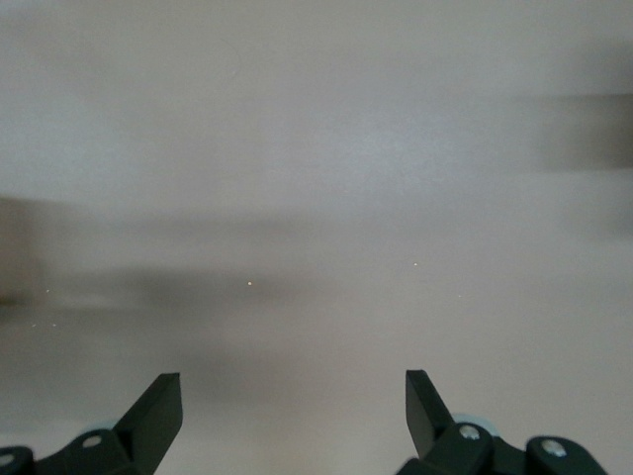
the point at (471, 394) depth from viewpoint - 58.1 cm.
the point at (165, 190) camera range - 55.1 cm.
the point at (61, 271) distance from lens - 57.3 cm.
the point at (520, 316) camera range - 56.1 cm.
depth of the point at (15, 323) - 58.8 cm.
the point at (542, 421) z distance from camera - 58.3 cm.
